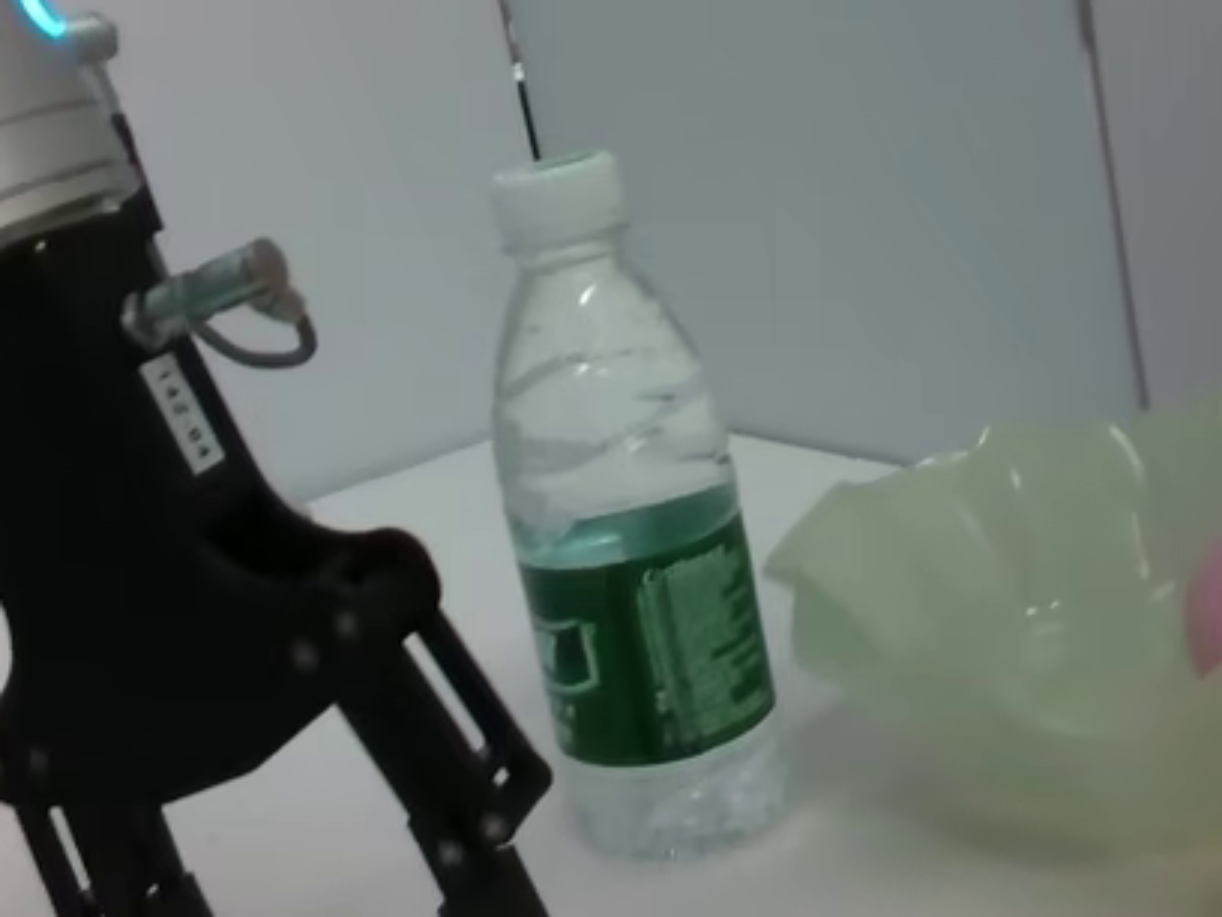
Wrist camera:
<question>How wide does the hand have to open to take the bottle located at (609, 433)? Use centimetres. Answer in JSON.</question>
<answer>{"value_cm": 5.7}</answer>
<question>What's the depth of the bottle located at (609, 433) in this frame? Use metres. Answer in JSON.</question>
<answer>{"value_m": 0.439}</answer>
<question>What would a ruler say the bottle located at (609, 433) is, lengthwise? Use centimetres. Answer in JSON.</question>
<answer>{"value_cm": 17.6}</answer>
